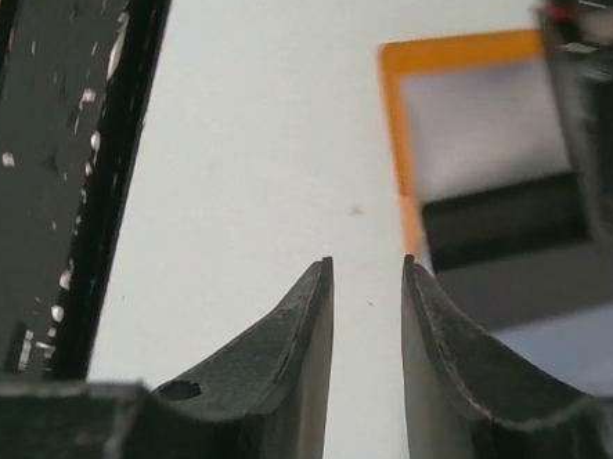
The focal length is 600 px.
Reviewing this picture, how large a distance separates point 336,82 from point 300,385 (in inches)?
6.81

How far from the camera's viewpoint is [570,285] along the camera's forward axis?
21.7cm

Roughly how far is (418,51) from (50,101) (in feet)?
0.47

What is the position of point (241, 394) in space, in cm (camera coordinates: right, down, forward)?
(-0.8, 2.0, 7.5)

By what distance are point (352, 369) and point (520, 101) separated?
0.409 feet

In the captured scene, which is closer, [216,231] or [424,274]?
[424,274]

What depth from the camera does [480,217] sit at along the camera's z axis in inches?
8.55

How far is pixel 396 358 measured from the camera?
233 millimetres

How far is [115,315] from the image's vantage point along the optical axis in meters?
0.24

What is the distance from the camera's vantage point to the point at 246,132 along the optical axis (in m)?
0.23

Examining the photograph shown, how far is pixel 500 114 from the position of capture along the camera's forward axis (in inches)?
8.94

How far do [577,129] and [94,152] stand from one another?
6.89 inches

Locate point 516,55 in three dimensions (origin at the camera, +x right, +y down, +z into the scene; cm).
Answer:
(8.3, -6.9, 22.6)

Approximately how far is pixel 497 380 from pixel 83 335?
19.7 centimetres

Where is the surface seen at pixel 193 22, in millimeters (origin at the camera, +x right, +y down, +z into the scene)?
(-44, -81, 236)

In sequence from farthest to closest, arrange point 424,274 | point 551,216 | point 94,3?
point 94,3
point 551,216
point 424,274

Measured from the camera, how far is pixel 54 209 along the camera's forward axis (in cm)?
23.8

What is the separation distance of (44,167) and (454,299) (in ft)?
0.54

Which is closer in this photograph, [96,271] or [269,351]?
[269,351]

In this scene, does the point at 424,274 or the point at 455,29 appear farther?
the point at 455,29

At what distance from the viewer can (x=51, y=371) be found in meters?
0.24

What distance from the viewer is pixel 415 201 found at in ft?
0.74

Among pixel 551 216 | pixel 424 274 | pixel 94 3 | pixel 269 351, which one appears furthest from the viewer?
pixel 94 3
